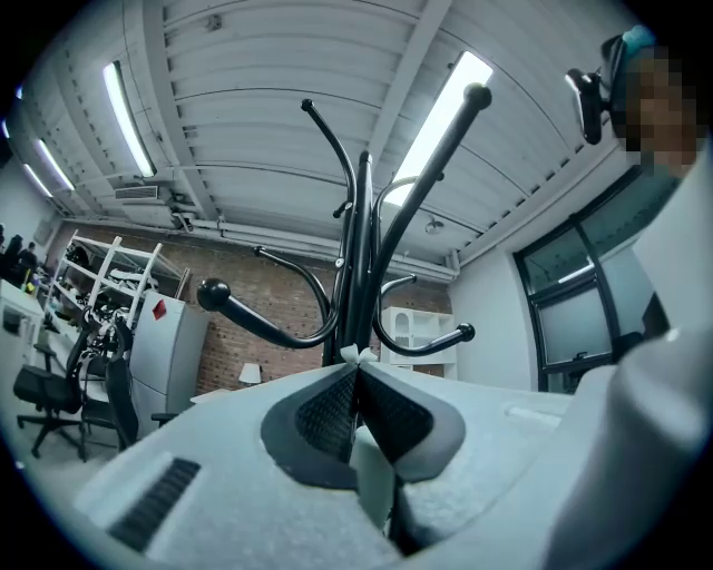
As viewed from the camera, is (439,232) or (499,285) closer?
(439,232)

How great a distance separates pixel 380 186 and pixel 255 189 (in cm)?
142.2

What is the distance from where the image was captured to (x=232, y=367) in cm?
149.7

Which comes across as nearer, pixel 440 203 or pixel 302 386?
pixel 302 386

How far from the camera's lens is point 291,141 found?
1.18 metres

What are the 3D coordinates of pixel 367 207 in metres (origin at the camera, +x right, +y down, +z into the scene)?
(0.015, -0.107, 0.231)

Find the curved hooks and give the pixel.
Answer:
(269,324)

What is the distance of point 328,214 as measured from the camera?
2001 mm

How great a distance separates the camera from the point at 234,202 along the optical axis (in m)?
1.80

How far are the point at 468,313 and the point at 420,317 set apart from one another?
817mm

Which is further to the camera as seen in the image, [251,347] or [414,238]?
[414,238]

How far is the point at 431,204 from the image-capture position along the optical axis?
1.73 meters

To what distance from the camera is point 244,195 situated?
1708mm

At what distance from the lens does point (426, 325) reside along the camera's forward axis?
2121mm

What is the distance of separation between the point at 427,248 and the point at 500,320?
1453 mm

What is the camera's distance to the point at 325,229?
2.27 metres

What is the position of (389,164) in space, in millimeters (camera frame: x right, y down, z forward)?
(296, -1074, 1346)

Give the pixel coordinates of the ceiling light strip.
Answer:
(440, 106)

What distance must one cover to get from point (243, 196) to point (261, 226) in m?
0.56
